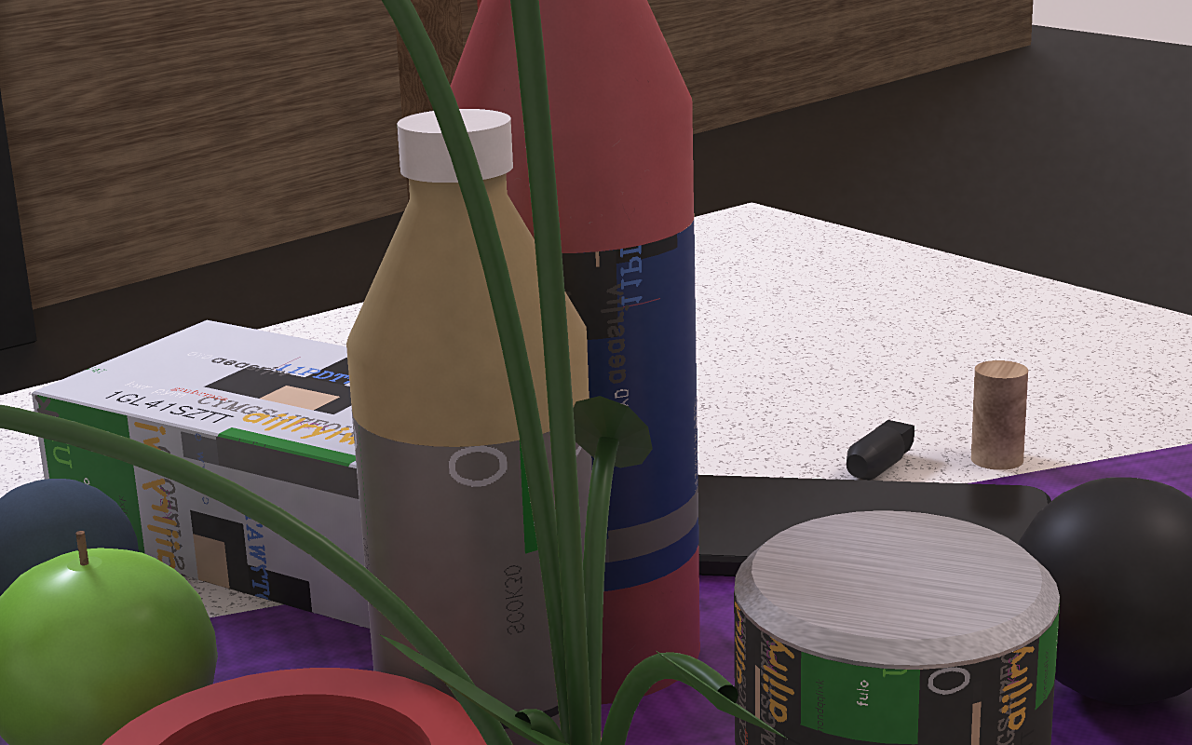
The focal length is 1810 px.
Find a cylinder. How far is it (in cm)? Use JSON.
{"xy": [999, 414], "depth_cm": 73.6}
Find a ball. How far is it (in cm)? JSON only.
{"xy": [1119, 588], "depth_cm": 53.2}
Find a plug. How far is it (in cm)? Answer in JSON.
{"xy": [879, 449], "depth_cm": 73.3}
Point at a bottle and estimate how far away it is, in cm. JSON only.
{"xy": [455, 428], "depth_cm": 47.4}
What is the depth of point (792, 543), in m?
0.433
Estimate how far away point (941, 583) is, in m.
0.411
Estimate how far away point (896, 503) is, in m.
0.696
